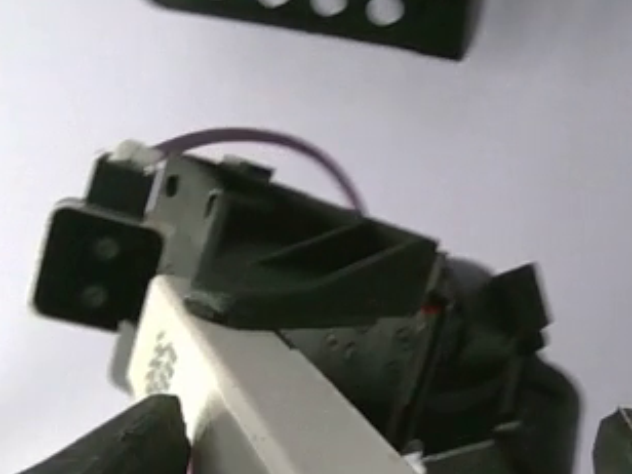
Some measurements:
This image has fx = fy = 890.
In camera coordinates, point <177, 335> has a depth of 0.184 m.
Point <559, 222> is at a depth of 0.715 m.
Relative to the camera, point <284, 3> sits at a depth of 0.686 m.
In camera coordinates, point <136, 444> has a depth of 0.120 m.
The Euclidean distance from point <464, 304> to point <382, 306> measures 0.105 m.
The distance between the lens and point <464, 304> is 0.323 m.
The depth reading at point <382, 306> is 0.226 m.
